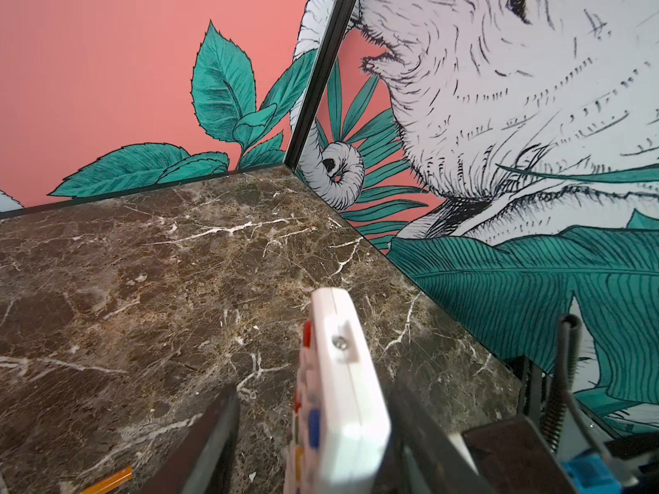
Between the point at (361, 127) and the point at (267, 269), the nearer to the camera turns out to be the point at (267, 269).
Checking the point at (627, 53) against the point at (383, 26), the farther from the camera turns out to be the point at (383, 26).
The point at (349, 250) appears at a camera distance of 63 cm.
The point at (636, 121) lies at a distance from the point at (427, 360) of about 46 cm.
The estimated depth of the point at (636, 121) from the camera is 43 cm.
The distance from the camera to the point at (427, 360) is 51 cm.
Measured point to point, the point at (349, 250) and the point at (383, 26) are 45 cm apart.
